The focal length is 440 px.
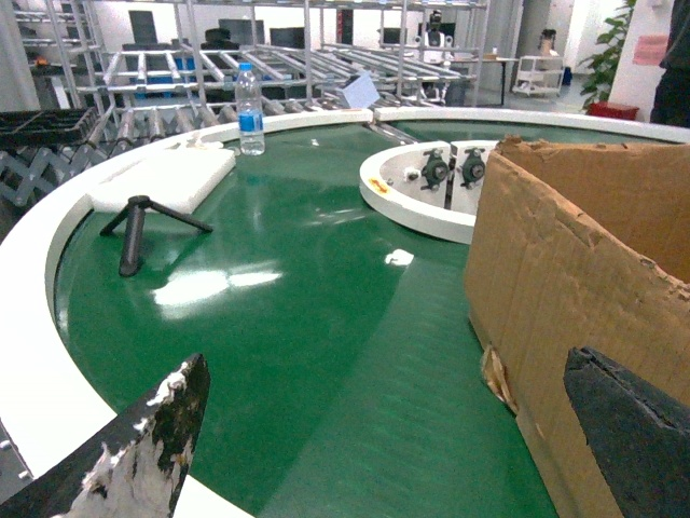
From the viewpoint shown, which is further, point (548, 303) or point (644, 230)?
point (644, 230)

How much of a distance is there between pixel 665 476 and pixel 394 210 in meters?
0.67

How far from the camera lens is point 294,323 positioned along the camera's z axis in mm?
498

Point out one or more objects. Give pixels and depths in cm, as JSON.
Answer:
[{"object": "small black tripod", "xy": [135, 232], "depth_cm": 60.8}]

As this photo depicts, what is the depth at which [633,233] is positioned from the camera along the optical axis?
0.46m

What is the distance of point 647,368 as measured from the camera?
202 mm

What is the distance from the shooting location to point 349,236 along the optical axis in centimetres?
70.1

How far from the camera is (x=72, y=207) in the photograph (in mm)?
711

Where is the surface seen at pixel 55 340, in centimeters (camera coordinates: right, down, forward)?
(-28.4, 6.8, 41.0)

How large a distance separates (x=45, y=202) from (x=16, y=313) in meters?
0.35

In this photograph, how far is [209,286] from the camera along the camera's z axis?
0.57m

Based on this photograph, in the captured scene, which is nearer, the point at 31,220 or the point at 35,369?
the point at 35,369

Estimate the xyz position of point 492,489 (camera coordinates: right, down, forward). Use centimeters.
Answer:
(10.1, 16.3, 31.9)

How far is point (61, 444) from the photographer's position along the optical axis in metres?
0.31

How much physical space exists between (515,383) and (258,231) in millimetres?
487

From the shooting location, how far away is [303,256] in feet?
2.10

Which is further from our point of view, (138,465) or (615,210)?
(615,210)

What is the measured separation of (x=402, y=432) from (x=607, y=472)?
288mm
